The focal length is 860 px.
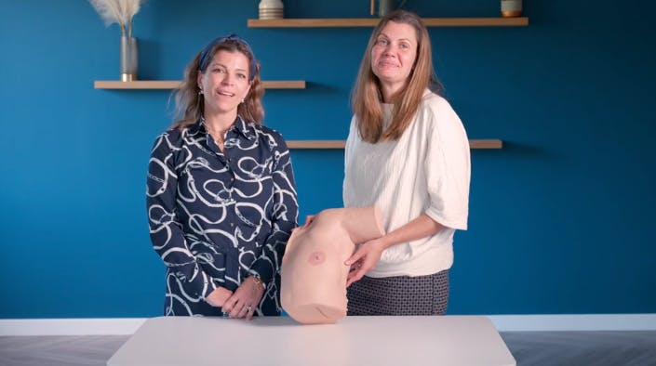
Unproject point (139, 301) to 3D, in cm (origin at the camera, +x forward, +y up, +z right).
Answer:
(456, -63, -101)

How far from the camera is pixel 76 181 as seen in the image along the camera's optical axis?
4520 mm

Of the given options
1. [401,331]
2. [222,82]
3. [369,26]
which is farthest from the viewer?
[369,26]

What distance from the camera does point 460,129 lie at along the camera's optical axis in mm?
2111

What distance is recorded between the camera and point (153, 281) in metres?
4.55

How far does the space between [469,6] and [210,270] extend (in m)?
2.78

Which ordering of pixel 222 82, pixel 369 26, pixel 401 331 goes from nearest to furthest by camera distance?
1. pixel 401 331
2. pixel 222 82
3. pixel 369 26

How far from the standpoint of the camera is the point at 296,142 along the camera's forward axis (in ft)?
14.4

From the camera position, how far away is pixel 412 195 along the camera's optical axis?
6.90ft

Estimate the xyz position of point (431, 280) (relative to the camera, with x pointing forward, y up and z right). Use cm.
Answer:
(210, -24, 25)

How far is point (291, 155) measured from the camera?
4.50m

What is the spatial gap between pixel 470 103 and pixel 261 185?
2510 millimetres

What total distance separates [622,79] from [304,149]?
5.59ft

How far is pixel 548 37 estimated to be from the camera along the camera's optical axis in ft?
14.6

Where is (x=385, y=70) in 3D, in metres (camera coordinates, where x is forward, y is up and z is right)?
(2.12, 0.28, 0.14)

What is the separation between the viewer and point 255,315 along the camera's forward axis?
7.01 ft

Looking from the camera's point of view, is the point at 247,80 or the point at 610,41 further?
the point at 610,41

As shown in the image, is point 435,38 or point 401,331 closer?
point 401,331

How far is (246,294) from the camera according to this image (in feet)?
6.66

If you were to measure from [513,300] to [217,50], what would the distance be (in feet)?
9.35

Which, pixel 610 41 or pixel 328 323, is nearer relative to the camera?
pixel 328 323

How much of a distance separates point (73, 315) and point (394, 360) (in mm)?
3324

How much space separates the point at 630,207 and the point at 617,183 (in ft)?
0.48
